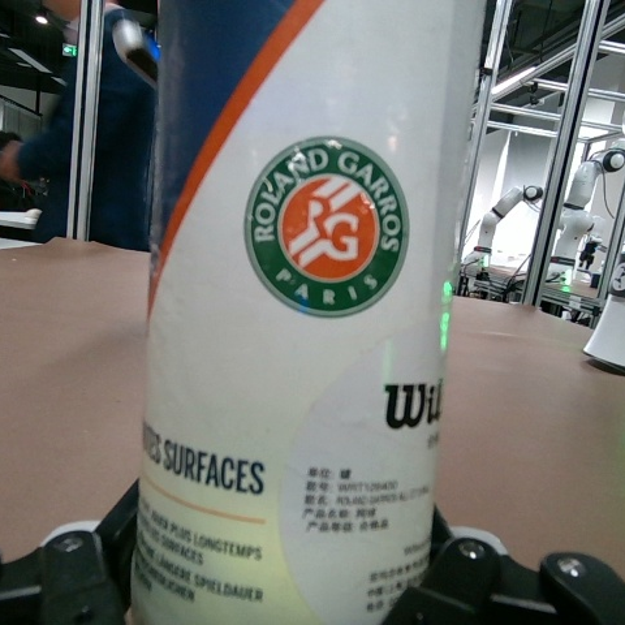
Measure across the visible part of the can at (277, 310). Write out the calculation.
Actual span ≈ 5.9 cm
Opposite edges: (149, 304), (449, 318)
Span in pixels = √((449 - 149)² + (318 - 304)²) = 300 px
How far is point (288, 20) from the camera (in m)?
0.082
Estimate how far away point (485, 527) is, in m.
0.239
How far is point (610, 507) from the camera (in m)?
0.279
